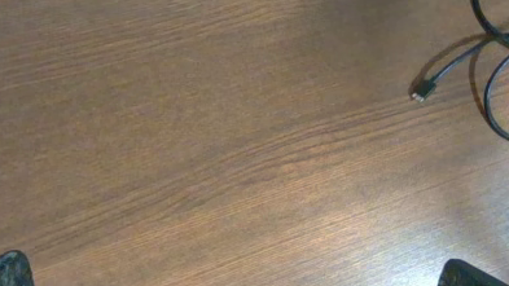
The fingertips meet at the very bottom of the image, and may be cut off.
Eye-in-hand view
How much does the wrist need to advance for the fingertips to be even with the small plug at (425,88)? 382 millimetres or so.
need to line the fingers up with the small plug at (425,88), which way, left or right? Right for the small plug at (425,88).
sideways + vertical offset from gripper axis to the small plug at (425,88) Go 208 millimetres to the right and 96 millimetres down.
